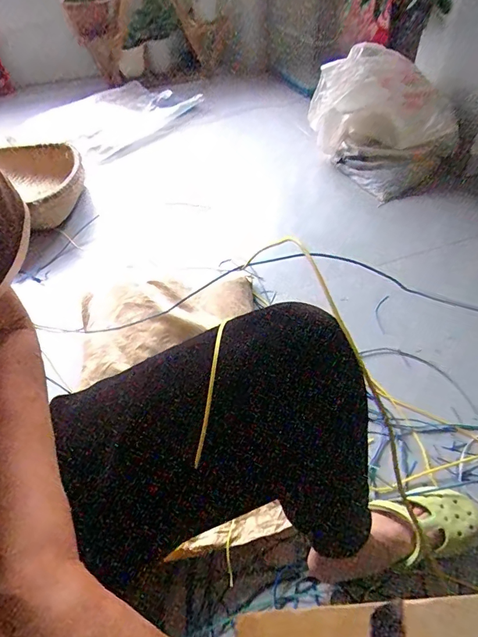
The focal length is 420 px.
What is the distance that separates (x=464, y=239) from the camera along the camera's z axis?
121.5 centimetres

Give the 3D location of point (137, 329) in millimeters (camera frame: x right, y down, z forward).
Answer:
(-207, 23, 848)

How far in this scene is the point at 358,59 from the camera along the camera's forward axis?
4.310 feet

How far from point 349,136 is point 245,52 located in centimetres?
118.6

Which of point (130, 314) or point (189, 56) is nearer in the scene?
point (130, 314)

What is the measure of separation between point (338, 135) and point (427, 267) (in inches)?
20.77

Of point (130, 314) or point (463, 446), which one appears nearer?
point (463, 446)

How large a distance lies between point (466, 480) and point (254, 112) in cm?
172.2

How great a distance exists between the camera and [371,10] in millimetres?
1362

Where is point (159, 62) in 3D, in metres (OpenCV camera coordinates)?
(-0.407, -1.313, 2.135)

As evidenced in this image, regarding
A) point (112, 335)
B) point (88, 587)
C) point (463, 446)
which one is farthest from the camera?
point (112, 335)

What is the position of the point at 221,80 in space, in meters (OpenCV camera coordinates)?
(-0.087, -1.212, 2.121)

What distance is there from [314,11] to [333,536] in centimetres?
207.7

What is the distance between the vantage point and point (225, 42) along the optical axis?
6.943 ft

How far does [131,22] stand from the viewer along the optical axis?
206.6 centimetres

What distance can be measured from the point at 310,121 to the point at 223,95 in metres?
0.762

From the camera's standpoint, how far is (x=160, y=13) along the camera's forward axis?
6.761 ft

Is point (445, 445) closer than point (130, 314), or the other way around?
point (445, 445)

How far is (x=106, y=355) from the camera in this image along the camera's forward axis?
849 mm

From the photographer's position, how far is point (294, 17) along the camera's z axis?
1.948 metres

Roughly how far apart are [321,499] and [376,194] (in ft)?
3.809

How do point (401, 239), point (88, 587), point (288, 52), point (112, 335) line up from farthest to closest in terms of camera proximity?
point (288, 52), point (401, 239), point (112, 335), point (88, 587)

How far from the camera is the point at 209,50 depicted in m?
2.087
